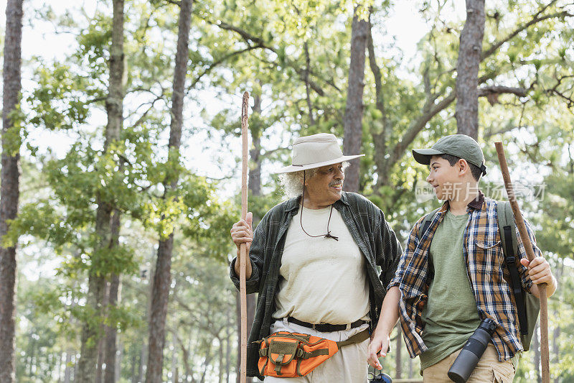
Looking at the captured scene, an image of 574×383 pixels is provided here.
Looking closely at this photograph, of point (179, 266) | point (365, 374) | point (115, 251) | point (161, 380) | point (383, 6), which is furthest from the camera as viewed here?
point (179, 266)

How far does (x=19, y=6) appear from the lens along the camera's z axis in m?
11.8

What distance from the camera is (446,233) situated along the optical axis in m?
3.19

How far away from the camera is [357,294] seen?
11.5ft

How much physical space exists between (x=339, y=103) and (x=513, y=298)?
991cm

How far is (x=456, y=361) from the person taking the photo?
2783 mm

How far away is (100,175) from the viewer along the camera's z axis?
8758 millimetres

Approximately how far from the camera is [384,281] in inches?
148

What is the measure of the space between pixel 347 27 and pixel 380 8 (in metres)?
0.86

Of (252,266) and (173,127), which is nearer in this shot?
(252,266)

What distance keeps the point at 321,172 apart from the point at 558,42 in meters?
10.3

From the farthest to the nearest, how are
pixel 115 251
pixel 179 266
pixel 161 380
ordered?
pixel 179 266, pixel 161 380, pixel 115 251

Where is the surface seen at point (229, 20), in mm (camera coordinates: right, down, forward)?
(-1242, -3671, 13797)

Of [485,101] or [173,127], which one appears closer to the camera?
[173,127]

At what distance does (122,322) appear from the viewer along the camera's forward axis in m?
9.62

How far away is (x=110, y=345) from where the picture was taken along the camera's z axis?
1812 centimetres

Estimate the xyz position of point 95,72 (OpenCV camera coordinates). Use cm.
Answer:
(-313, -194, 1047)

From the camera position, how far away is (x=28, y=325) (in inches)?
2212

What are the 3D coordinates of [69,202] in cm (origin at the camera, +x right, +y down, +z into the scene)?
(-303, 15, 895)

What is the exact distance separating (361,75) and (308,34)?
1151mm

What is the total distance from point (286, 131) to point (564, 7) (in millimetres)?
7997

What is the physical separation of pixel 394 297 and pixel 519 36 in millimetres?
10729
